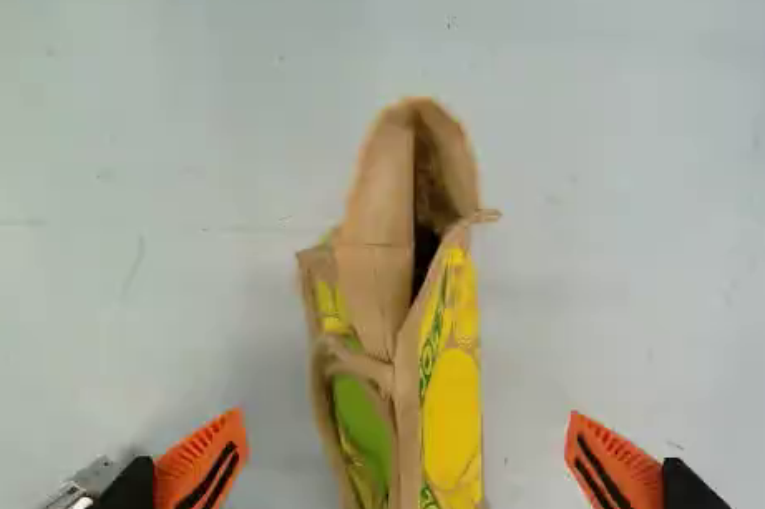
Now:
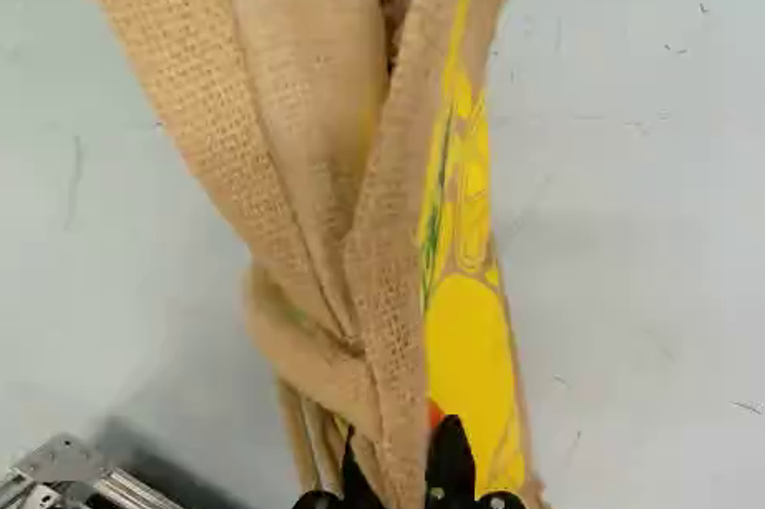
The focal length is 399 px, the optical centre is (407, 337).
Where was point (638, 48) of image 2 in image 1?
[530, 197]
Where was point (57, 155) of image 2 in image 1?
[122, 245]
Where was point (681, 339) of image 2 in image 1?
[573, 387]
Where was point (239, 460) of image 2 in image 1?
[238, 481]
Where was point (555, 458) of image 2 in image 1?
[488, 478]
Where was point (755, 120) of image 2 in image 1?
[609, 242]
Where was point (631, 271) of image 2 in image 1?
[535, 338]
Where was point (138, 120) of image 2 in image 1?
[188, 225]
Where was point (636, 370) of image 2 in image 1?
[543, 410]
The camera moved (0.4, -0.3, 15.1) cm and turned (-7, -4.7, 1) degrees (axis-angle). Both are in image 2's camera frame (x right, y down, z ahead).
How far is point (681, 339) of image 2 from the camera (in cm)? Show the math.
Match in image 1: (573, 387)
Lens distortion: small
With the camera's turn undone = (573, 387) rotated by (7, 4.7, -1) degrees = (612, 336)
Shift in x = 612 - 681 = -69 px
Pixels from centre = 612 - 407 = 205 px
Depth = (focal length × move right - pixels from centre × move ahead) / shift = (399 × 0.4 - 205 × 15.1) / (-69) = (159.6 - 3095.5) / (-69) = -2935.9 / (-69) = 42.5 cm
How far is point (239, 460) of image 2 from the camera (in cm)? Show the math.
Match in image 1: (238, 481)
Lens distortion: small
With the camera's turn undone = (238, 481) rotated by (7, 4.7, -1) degrees = (282, 427)
Shift in x = 282 - 239 = 43 px
Pixels from centre = 282 - 407 = -125 px
Depth = (focal length × move right - pixels from centre × move ahead) / shift = (399 × 0.4 - (-125) × 15.1) / 43 = (159.6 - (-1887.5)) / 43 = 2047.1 / 43 = 47.6 cm
